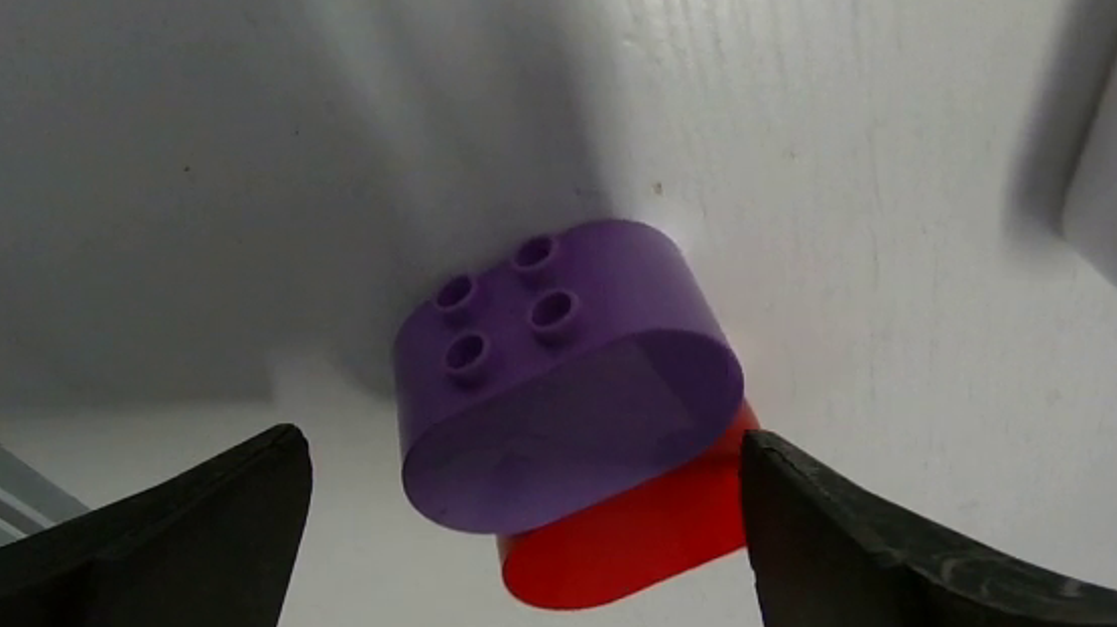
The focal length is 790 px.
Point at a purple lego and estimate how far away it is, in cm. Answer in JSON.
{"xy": [567, 373], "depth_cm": 12.6}
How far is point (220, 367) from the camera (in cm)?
15.4
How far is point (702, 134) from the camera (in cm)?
13.9
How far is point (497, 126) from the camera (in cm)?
13.1
